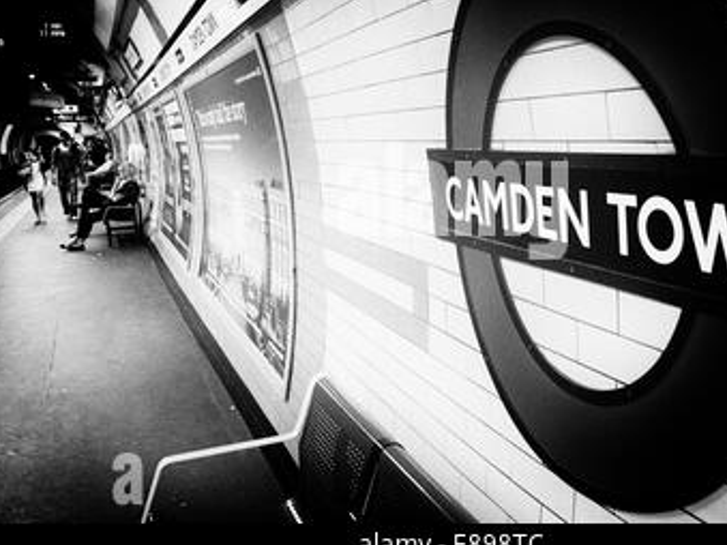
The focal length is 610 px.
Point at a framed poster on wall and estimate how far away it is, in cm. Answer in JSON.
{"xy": [245, 204], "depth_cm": 356.7}
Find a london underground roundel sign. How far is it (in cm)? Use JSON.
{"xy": [657, 213], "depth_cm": 110.2}
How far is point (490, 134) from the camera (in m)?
1.49
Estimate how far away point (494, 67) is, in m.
1.43
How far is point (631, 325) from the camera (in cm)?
121.6
